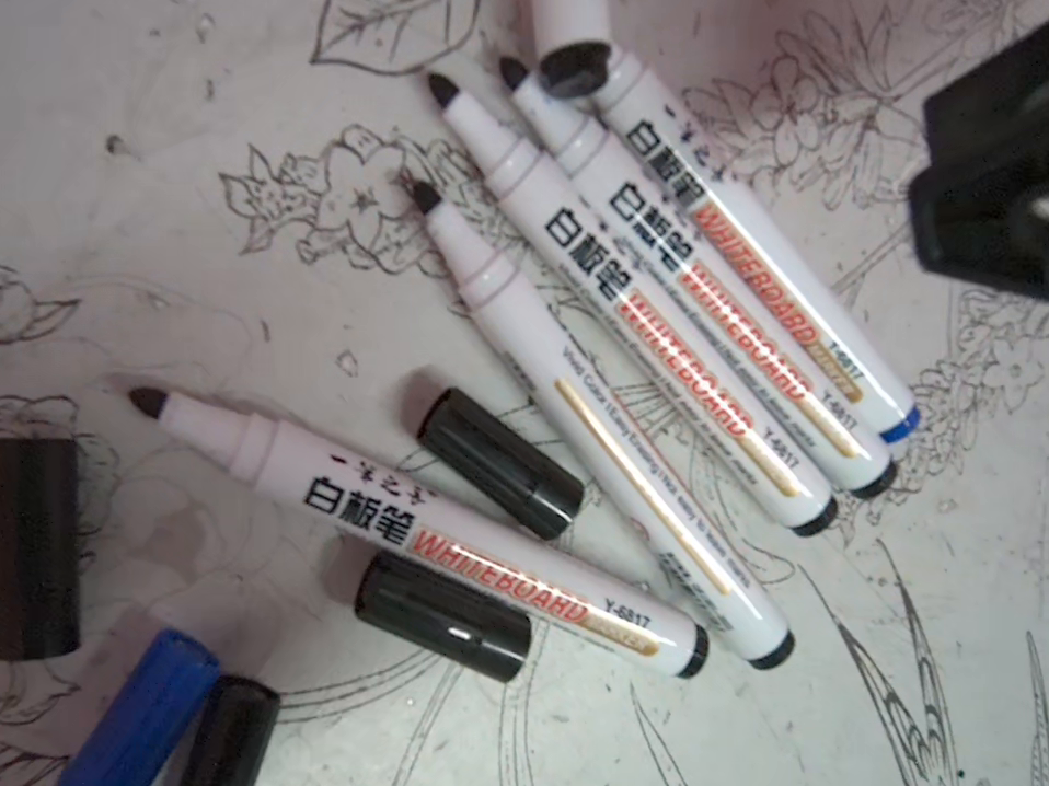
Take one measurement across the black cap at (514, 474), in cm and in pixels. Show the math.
Physical size: about 3.6 cm
Opposite edges: (429, 409), (572, 519)
Apparent size = sqrt((572 - 429)^2 + (519 - 409)^2) = 180 px
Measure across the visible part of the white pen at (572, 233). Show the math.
Physical size: about 12.6 cm
Opposite edges: (432, 73), (828, 524)
Apparent size = sqrt((828 - 432)^2 + (524 - 73)^2) = 600 px
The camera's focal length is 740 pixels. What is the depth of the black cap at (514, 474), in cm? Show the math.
Distance = focal length * physical size / apparent size = 740 * 3.6 / 180 = 14.8 cm
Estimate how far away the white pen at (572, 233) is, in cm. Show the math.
Distance = focal length * physical size / apparent size = 740 * 12.6 / 600 = 15.5 cm
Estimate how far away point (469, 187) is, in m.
0.154
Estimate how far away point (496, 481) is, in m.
0.148
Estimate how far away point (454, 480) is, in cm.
15.5
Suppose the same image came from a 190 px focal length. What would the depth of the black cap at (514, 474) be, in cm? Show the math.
Distance = focal length * physical size / apparent size = 190 * 3.6 / 180 = 3.8 cm
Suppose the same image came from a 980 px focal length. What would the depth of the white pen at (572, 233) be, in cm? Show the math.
Distance = focal length * physical size / apparent size = 980 * 12.6 / 600 = 20.6 cm
